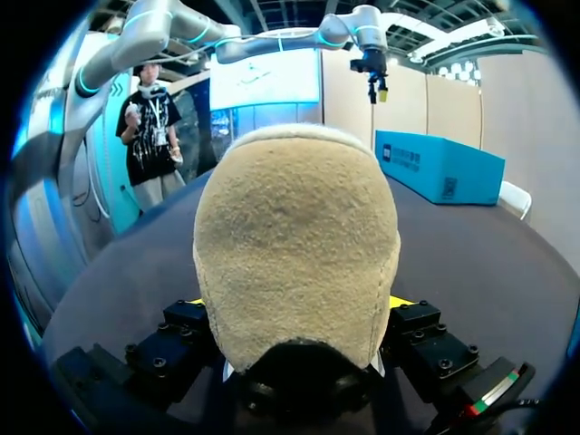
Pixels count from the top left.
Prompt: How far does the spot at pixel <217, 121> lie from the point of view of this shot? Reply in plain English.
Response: In camera coordinates, the spot at pixel <217, 121> has a depth of 1.83 m.

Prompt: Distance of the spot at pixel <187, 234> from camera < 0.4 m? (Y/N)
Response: Y

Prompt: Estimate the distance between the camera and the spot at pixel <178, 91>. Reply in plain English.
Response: The estimated depth of the spot at pixel <178, 91> from the camera is 1.60 m.

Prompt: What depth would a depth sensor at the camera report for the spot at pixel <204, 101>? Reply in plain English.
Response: The spot at pixel <204, 101> is at a depth of 1.72 m.

